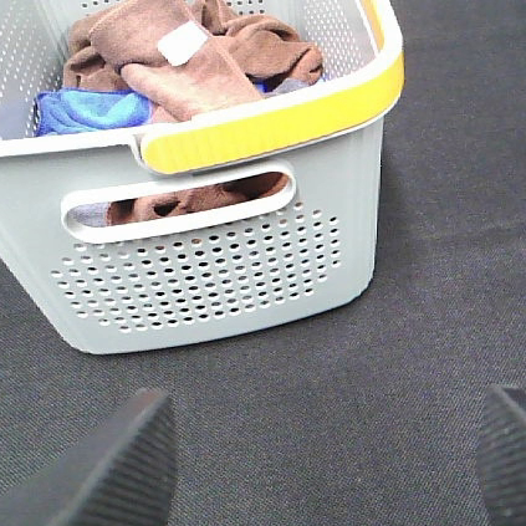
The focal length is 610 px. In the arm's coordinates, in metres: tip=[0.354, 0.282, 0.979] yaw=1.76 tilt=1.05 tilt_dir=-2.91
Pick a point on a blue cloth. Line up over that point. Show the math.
Blue cloth: at (86, 107)
Going straight down, the gripper lands: below the picture
Offset right in the picture ~ -0.195 m
Offset up in the picture ~ 0.353 m
Picture right, in the arm's axes = (cos(yaw), sin(yaw)) = (cos(1.76), sin(1.76)) = (-0.188, 0.982)
Picture up, in the arm's axes = (-sin(yaw), cos(yaw)) = (-0.982, -0.188)
Move = offset right * picture right + offset up * picture up = -0.195 * (-0.188, 0.982) + 0.353 * (-0.982, -0.188) = (-0.310, -0.258) m
Target = tip + move = (0.354, 0.282) + (-0.310, -0.258) = (0.044, 0.024) m
Distance to move = sqrt((-0.310)**2 + (-0.258)**2) = 0.403 m
Lined up already (within 0.02 m)? 0.403 >= 0.02, so no
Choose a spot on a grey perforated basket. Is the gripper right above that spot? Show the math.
Grey perforated basket: at (215, 267)
Going straight down, the gripper lands: below the picture
Offset right in the picture ~ -0.072 m
Offset up in the picture ~ 0.178 m
Picture right, in the arm's axes = (cos(yaw), sin(yaw)) = (cos(1.76), sin(1.76)) = (-0.188, 0.982)
Picture up, in the arm's axes = (-sin(yaw), cos(yaw)) = (-0.982, -0.188)
Move = offset right * picture right + offset up * picture up = -0.072 * (-0.188, 0.982) + 0.178 * (-0.982, -0.188) = (-0.161, -0.104) m
Target = tip + move = (0.354, 0.282) + (-0.161, -0.104) = (0.193, 0.178) m
Distance to move = sqrt((-0.161)**2 + (-0.104)**2) = 0.192 m
Lined up (within 0.02 m)? 0.192 >= 0.02, so no
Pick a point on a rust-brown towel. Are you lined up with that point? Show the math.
Rust-brown towel: at (197, 56)
Going straight down, the gripper lands: below the picture
Offset right in the picture ~ -0.102 m
Offset up in the picture ~ 0.365 m
Picture right, in the arm's axes = (cos(yaw), sin(yaw)) = (cos(1.76), sin(1.76)) = (-0.188, 0.982)
Picture up, in the arm's axes = (-sin(yaw), cos(yaw)) = (-0.982, -0.188)
Move = offset right * picture right + offset up * picture up = -0.102 * (-0.188, 0.982) + 0.365 * (-0.982, -0.188) = (-0.339, -0.169) m
Target = tip + move = (0.354, 0.282) + (-0.339, -0.169) = (0.015, 0.113) m
Distance to move = sqrt((-0.339)**2 + (-0.169)**2) = 0.379 m
Lined up (within 0.02 m)? 0.379 >= 0.02, so no
